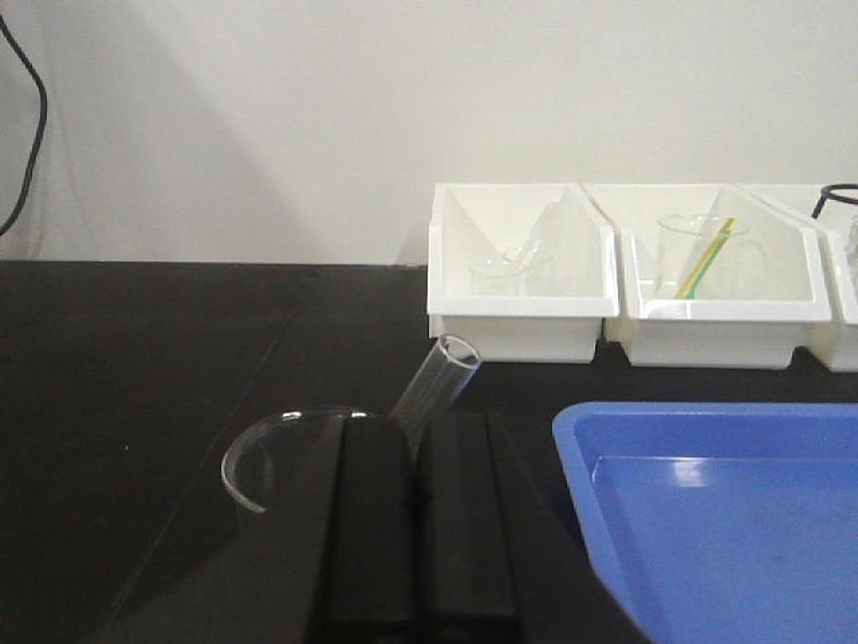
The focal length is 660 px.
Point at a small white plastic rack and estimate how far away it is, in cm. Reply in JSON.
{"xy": [546, 311], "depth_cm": 52.7}
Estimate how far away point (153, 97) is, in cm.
77.2
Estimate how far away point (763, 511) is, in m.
0.388
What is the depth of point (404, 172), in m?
0.783
